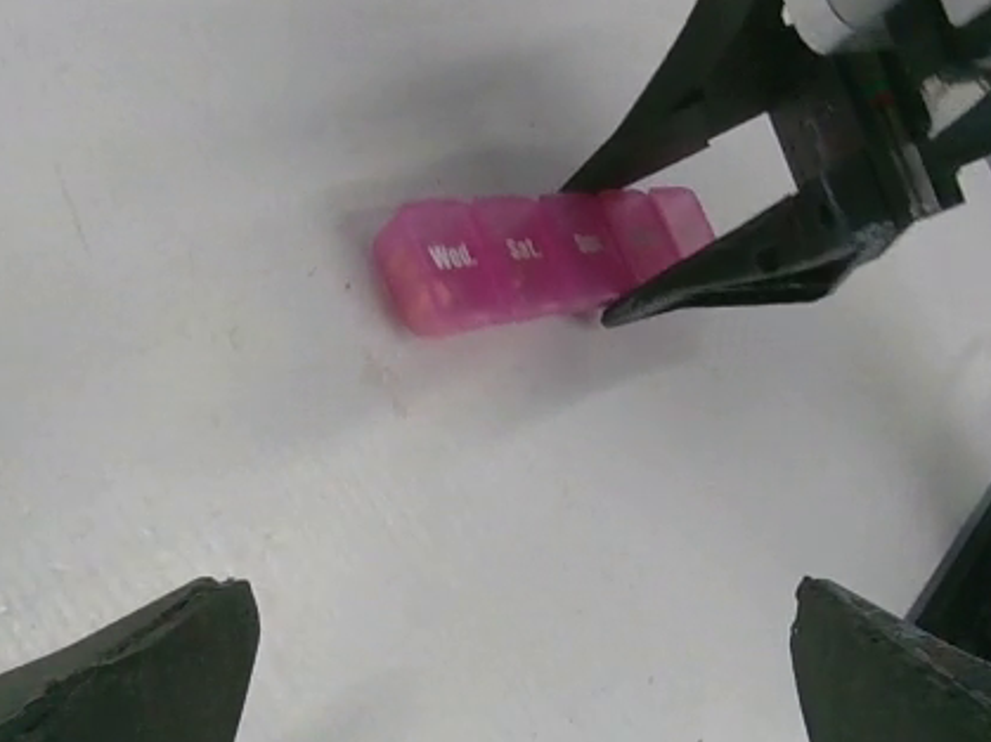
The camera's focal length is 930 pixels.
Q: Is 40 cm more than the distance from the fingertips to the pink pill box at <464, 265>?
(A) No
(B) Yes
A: B
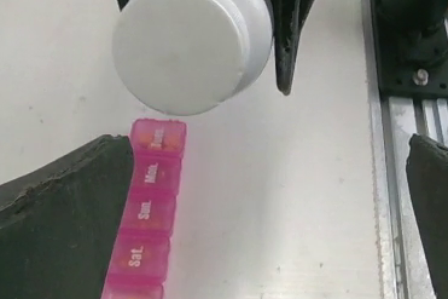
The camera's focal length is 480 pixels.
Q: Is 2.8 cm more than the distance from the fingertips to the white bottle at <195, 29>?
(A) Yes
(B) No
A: B
